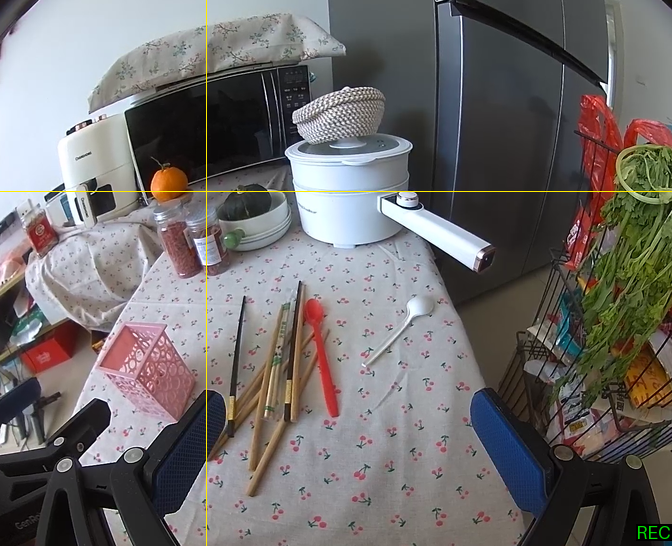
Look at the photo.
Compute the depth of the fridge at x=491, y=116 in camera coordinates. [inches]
Around 18.9 inches
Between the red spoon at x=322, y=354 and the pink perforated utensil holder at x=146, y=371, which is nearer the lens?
The pink perforated utensil holder
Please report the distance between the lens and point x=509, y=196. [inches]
Around 24.7 inches
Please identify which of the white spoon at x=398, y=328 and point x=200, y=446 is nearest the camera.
Point x=200, y=446
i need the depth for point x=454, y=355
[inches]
Around 13.1 inches
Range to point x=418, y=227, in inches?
Around 16.4 inches
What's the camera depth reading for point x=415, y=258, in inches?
Around 20.1 inches
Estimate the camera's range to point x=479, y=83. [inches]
Around 16.9 inches
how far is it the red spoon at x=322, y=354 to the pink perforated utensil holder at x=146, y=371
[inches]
Around 8.2 inches
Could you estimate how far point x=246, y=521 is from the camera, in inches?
Around 7.5 inches
